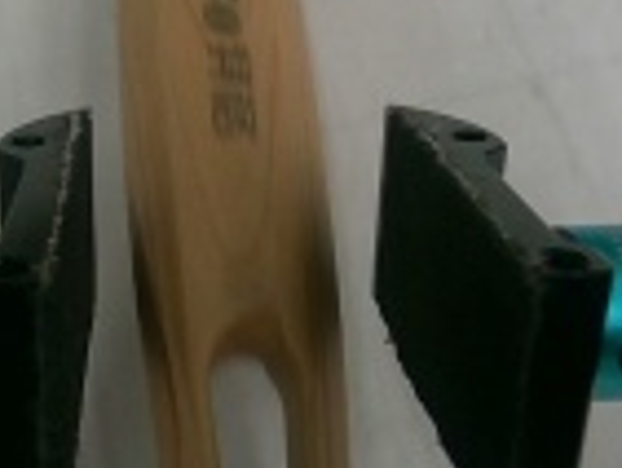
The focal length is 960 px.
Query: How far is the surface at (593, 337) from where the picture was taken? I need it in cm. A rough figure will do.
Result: 7
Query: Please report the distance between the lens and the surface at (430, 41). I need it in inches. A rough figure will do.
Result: 6
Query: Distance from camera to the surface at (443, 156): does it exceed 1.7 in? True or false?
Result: True.
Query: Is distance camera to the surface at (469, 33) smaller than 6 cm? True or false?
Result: False.
